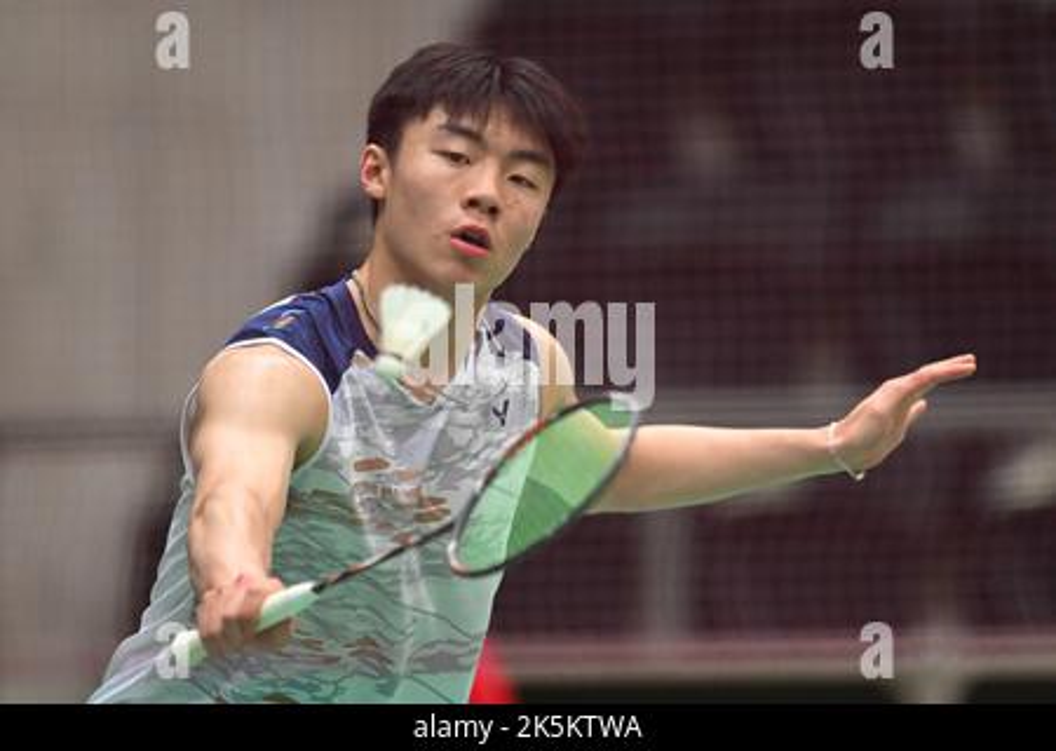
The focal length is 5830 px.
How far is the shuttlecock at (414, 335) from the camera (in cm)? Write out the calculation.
Endpoints: (402, 284), (402, 378)
True span ≈ 11.5 cm
Apparent span = 378 − 284 = 94 px
Depth = focal length × true span ÷ apparent span = 5830 × 11.5 ÷ 94 = 713.2 cm
